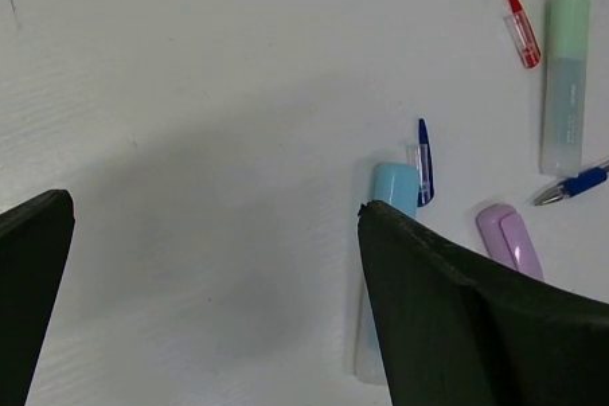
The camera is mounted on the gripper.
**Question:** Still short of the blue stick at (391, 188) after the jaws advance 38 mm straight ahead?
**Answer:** yep

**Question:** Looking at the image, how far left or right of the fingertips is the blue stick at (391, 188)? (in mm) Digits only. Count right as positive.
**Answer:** 90

